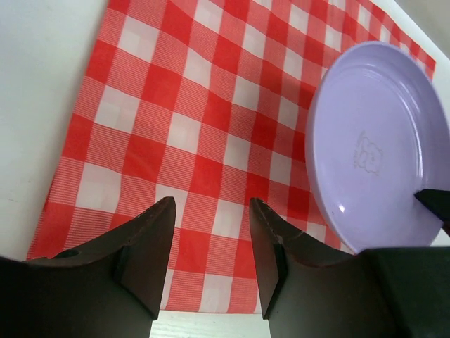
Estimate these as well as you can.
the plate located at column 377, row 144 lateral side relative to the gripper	right
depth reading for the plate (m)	0.273
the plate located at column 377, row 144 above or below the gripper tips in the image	above
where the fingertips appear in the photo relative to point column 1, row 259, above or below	above
